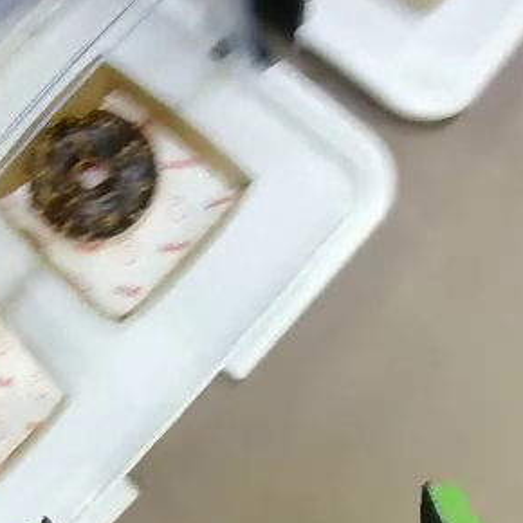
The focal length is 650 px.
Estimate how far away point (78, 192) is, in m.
0.432
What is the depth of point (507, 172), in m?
0.432
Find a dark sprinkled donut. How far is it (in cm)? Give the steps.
Pixel: (92, 161)
Opposite edges: (29, 194), (154, 159)
Apparent span = √((154 - 29)² + (194 - 159)²) = 130 px
True span ≈ 8.9 cm
Depth = focal length × true span / apparent span = 650 × 8.9 / 130 = 44.5 cm
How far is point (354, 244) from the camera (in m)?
0.420
